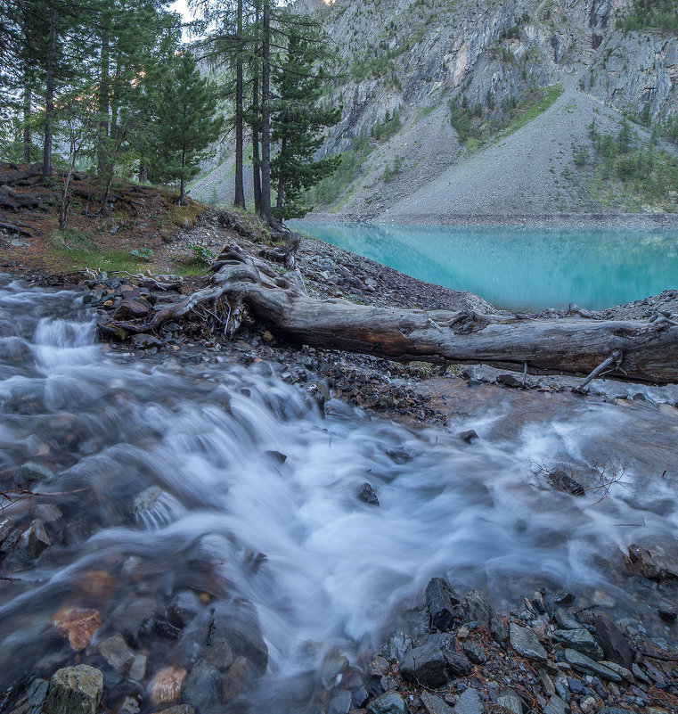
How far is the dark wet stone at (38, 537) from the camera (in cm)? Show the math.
Edges: (37, 519), (37, 555)
True size ≈ 24.0 cm
Size in the image = 555 - 519 = 36 px
Focal length ≈ 430 px
Depth = focal length × true size / size in the image = 430 × 24.0 / 36 = 286.7 cm
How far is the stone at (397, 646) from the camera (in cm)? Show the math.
Edges: (406, 633), (388, 660)
True size ≈ 20.1 cm
Size in the image = √((406 - 388)² + (660 - 633)²) = 32 px
Depth = focal length × true size / size in the image = 430 × 20.1 / 32 = 270.1 cm
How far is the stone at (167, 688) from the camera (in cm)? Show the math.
Edges: (167, 666), (167, 703)
True size ≈ 19.2 cm
Size in the image = 703 - 666 = 37 px
Depth = focal length × true size / size in the image = 430 × 19.2 / 37 = 223.1 cm
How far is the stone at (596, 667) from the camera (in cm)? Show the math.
Edges: (564, 651), (621, 681)
True size ≈ 35.8 cm
Size in the image = √((621 - 564)² + (681 - 651)²) = 64 px
Depth = focal length × true size / size in the image = 430 × 35.8 / 64 = 240.5 cm
